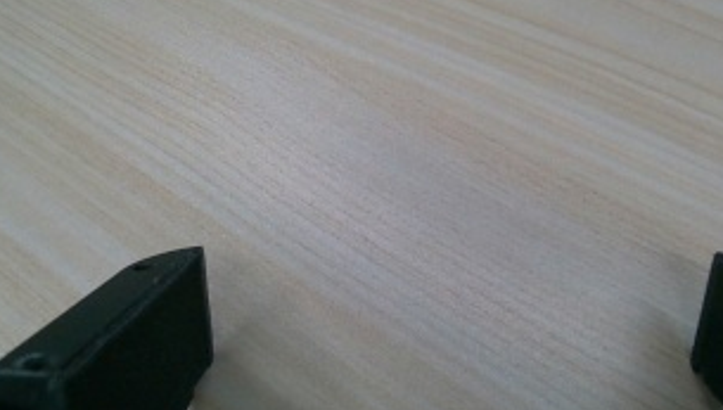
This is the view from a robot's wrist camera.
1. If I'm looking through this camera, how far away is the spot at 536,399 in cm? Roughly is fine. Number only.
9
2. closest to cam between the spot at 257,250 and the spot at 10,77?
spot at 257,250
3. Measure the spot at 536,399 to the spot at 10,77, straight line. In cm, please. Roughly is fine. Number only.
15
